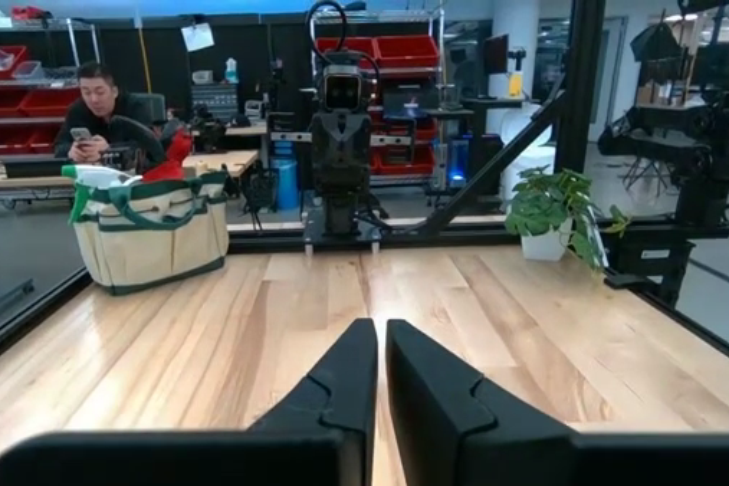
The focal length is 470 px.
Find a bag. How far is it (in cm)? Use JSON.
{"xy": [150, 225], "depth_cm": 59.0}
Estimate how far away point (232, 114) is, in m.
4.769
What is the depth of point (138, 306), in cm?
58.5
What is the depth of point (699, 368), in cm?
42.1
